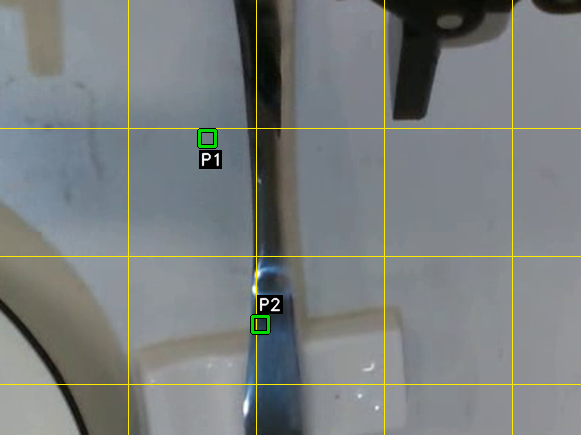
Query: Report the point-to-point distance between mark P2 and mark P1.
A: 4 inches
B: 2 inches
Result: B: 2 inches
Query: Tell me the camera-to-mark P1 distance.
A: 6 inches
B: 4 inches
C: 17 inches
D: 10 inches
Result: D: 10 inches
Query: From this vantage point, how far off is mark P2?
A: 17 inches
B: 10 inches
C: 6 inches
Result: B: 10 inches
